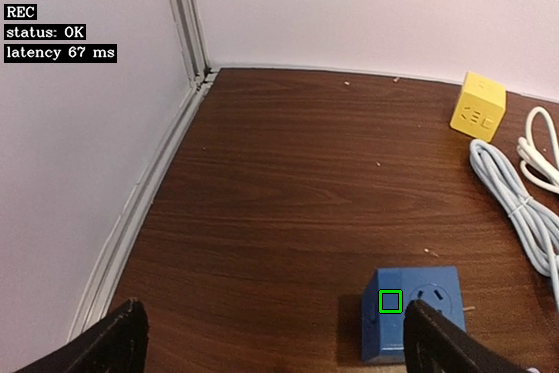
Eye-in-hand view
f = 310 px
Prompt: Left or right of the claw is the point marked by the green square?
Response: Right.

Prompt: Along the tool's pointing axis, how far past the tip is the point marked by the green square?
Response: 5.6 centimetres.

